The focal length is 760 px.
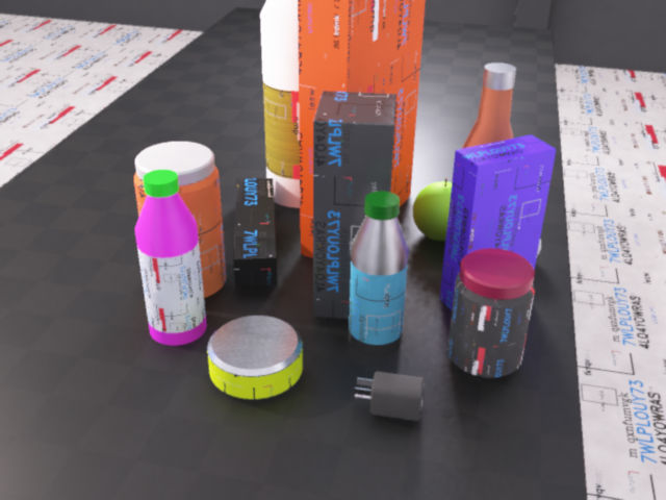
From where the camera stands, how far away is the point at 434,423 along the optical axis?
65.0 centimetres

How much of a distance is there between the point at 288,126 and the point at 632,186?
197.4 centimetres

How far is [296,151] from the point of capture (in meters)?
0.931

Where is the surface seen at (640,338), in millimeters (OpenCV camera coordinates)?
(758, 217, 1878)

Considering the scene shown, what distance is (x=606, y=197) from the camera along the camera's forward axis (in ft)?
8.235

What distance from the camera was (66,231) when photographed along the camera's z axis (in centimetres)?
91.4

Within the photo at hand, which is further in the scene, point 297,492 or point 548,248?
point 548,248

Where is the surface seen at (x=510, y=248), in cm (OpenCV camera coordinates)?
(17.7, -0.2, 75.8)

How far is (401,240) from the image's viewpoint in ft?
2.205

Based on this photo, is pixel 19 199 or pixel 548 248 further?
pixel 19 199

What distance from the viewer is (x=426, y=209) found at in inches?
34.35

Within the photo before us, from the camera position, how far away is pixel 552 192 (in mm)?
1017

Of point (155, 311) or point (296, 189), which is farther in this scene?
point (296, 189)

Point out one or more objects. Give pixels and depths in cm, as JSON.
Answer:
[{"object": "can", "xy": [255, 357], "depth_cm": 66.6}, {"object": "jar", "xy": [490, 313], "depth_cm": 65.5}, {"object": "bottle", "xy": [378, 278], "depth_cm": 67.6}]

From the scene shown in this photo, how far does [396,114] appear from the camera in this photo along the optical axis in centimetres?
88.3

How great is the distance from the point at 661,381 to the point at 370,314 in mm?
1289

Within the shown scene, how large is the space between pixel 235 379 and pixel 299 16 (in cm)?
34.8

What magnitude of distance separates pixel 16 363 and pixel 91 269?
162 millimetres
